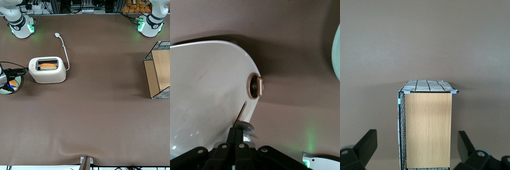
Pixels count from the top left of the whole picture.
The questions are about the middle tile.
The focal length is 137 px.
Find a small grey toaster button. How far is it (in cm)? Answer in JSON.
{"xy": [244, 128], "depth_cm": 15.4}
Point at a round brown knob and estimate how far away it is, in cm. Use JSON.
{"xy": [256, 86], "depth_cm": 19.9}
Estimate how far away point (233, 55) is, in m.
0.181
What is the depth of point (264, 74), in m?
0.242
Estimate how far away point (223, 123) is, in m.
0.149
